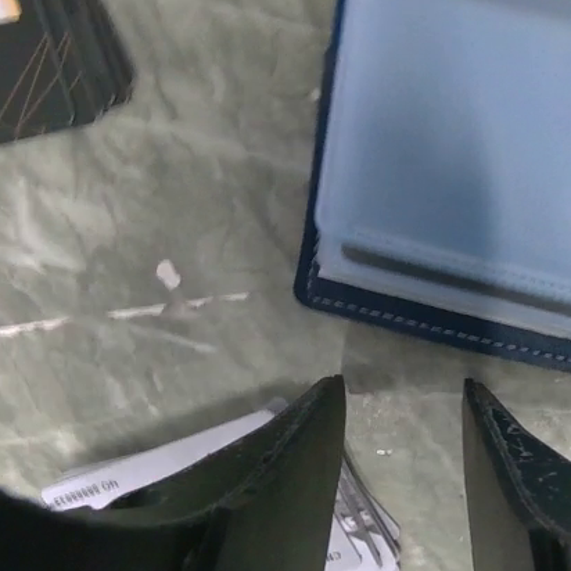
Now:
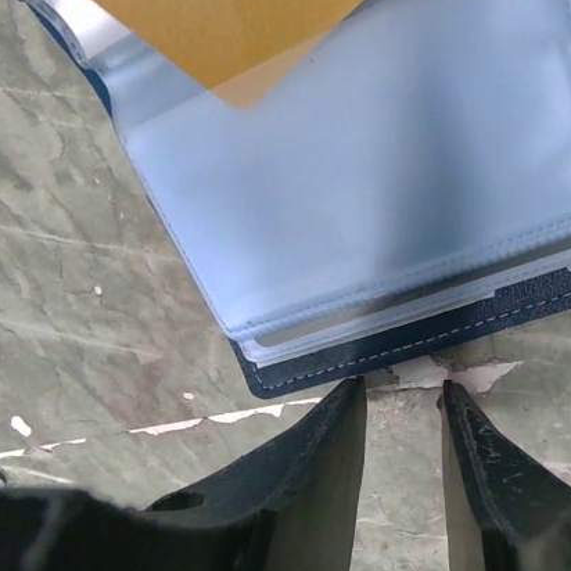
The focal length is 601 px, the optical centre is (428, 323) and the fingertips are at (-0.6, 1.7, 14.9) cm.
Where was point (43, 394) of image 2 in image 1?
[207, 233]
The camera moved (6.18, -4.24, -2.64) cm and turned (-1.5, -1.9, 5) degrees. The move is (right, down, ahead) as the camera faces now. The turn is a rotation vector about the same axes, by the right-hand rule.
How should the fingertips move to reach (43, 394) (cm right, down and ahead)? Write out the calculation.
Match in image 1: (207, 233)
Lens distortion: small
With the camera's turn undone = (207, 233) rotated by (1.5, 1.9, -5) degrees = (221, 237)
Shift in x = 221 − 43 = 178 px
Pixels from centre = 221 − 428 = -207 px
Depth = (focal length × move right − pixels from centre × move ahead) / shift = (601 × 6.18 − (-207) × (-2.64)) / 178 = (3714.18 − 546.48) / 178 = 3167.7 / 178 = 17.8 cm
Right of the camera = (x − centre x) × depth / focal length = (43 − 428) × 17.8 / 601 = -11.4 cm
Down from the camera = (y − centre y) × depth / focal length = (394 − 323) × 17.8 / 601 = 2.1 cm
Offset = (right, down, depth) − fingertips = (-11.4, 2.1, 17.8) − (-0.6, 1.7, 14.9) = (-10.8, 0.4, 2.9) cm
Would the fingertips close on that exact spot? no
